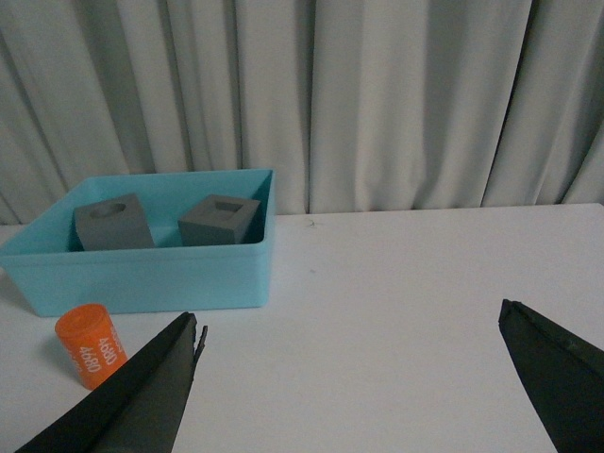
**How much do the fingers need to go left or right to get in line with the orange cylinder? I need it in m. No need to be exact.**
left: 0.21 m

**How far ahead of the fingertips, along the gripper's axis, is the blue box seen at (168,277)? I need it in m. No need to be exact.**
0.29 m

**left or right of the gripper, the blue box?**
left

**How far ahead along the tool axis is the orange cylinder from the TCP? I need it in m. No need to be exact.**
0.18 m

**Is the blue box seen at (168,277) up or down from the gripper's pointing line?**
down

